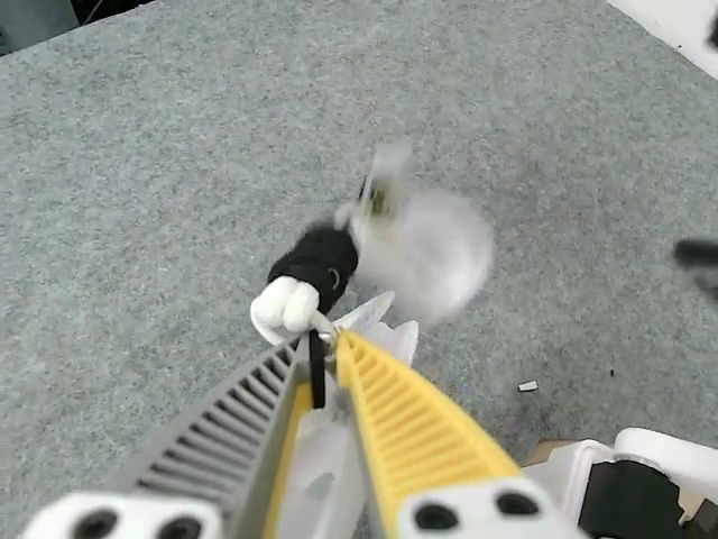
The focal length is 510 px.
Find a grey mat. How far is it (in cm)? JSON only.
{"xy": [168, 170], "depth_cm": 38.8}
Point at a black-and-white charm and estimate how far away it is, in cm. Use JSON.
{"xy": [315, 266], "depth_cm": 14.4}
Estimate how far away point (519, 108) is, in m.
0.468
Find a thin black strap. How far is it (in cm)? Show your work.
Location: (318, 383)
Edge pixels: (317, 331), (317, 409)
Size in the image = 409 - 331 = 78 px
Actual size ≈ 1.9 cm
Depth = focal length × actual size / size in the image = 510 × 1.9 / 78 = 12.4 cm
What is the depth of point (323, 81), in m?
0.450
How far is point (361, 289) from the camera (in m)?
0.365
